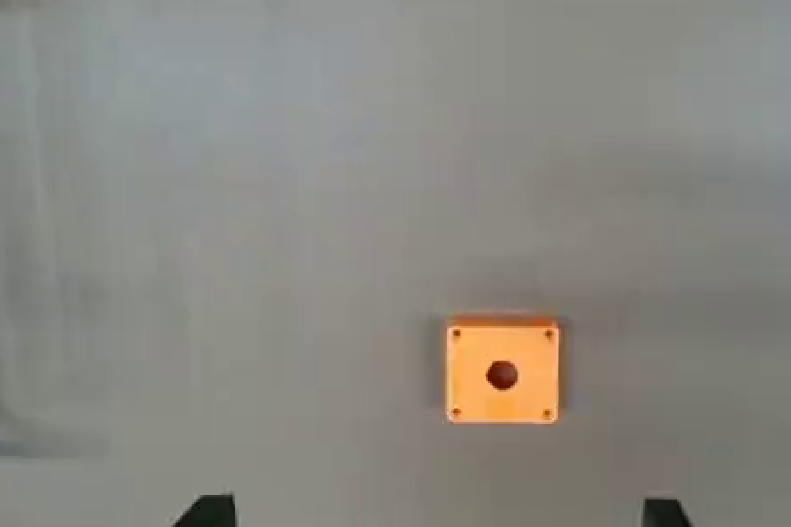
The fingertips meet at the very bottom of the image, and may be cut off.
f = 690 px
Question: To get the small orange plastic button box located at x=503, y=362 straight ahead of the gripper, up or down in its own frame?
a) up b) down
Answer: b) down

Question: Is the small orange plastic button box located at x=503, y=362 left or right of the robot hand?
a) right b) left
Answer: a) right

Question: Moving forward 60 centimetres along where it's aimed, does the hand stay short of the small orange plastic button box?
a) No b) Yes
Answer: a) No

